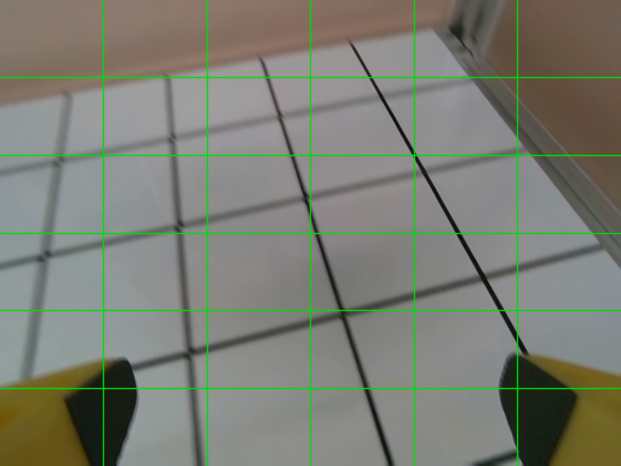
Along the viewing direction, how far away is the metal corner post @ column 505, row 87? 0.378 m
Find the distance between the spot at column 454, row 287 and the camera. 0.259 m
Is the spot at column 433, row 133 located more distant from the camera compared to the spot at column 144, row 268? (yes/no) yes
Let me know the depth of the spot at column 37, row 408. 0.068 m
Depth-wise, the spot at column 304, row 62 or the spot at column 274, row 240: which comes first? the spot at column 274, row 240
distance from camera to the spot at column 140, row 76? 0.406 m
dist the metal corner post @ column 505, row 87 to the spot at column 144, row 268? 0.371 m
